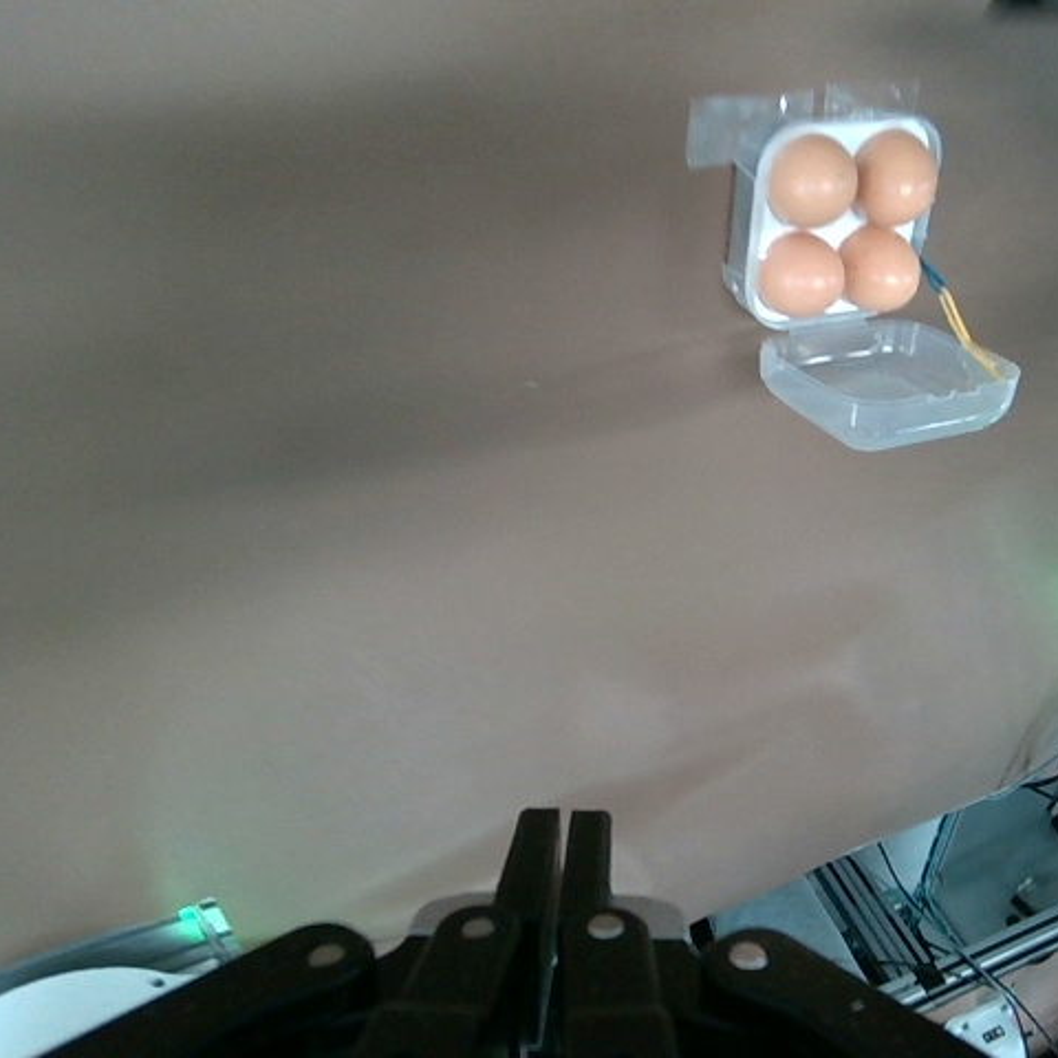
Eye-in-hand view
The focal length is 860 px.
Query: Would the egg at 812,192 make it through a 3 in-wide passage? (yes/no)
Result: yes
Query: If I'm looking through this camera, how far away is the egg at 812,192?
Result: approx. 16.2 in
